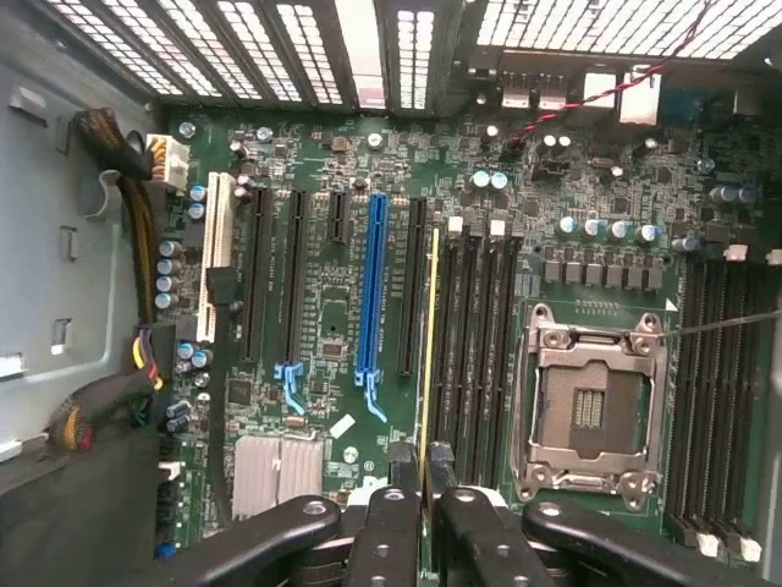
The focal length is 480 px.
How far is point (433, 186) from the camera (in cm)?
25.2
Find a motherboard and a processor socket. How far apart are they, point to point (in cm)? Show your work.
Motherboard: at (460, 284), depth ≈ 25.0 cm
Processor socket: at (588, 437), depth ≈ 24.6 cm
Gap in the image plane ≈ 10.2 cm
Depth gap = 25.0 − 24.6 = 0.4 cm
Total distance = √(gap in the image plane² + depth gap²) = √(10.2² + 0.4²) = 10.2 cm
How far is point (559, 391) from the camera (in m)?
0.247
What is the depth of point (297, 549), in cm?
9.2
